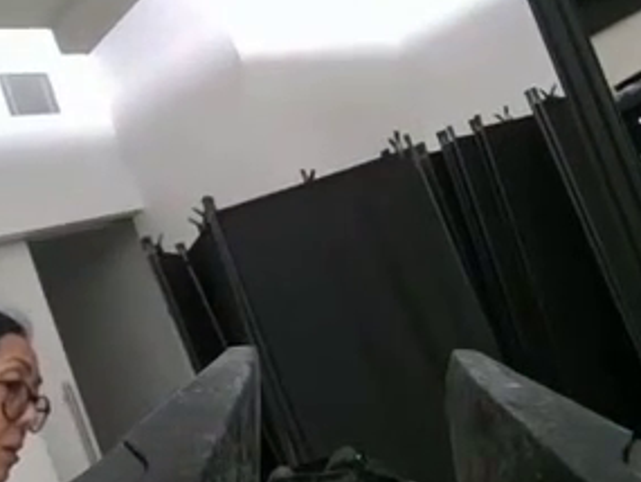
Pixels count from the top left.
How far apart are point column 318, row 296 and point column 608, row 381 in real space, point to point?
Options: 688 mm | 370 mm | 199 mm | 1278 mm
1278 mm
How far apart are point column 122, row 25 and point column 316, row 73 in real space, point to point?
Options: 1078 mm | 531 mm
1078 mm
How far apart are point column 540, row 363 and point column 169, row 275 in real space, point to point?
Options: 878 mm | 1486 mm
1486 mm
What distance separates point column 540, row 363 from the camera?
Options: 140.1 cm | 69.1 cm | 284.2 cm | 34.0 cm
284.2 cm
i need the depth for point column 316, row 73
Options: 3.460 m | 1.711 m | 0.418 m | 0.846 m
3.460 m
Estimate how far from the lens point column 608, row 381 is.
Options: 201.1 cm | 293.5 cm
293.5 cm
